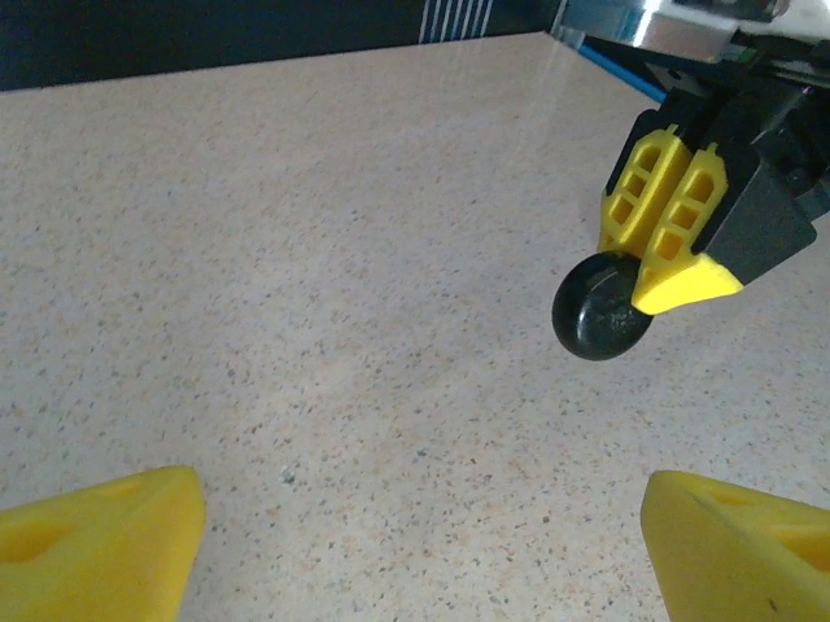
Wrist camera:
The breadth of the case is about 3.2 cm.
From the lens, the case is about 20.7 cm away.
